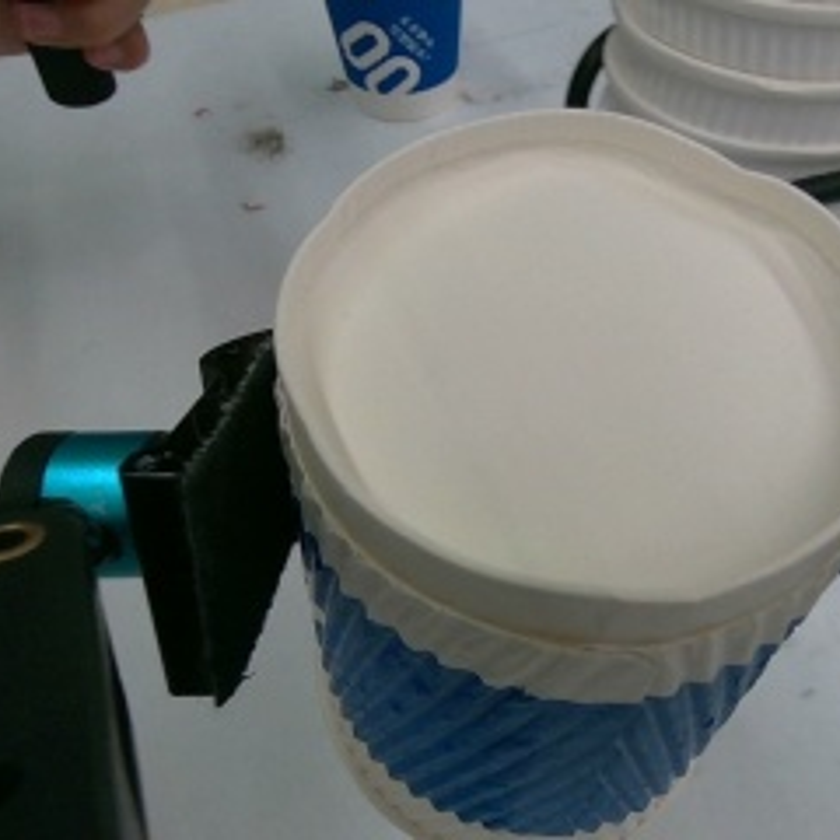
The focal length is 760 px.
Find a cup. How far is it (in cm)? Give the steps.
Position in the image: (400, 78)
Endpoints: (341, 61), (456, 61)
Size in the image = 456 - 341 = 115 px
True size ≈ 5.9 cm
Depth = focal length × true size / size in the image = 760 × 5.9 / 115 = 39.0 cm
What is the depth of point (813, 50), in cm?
14.4
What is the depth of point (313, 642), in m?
0.231
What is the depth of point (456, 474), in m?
0.072
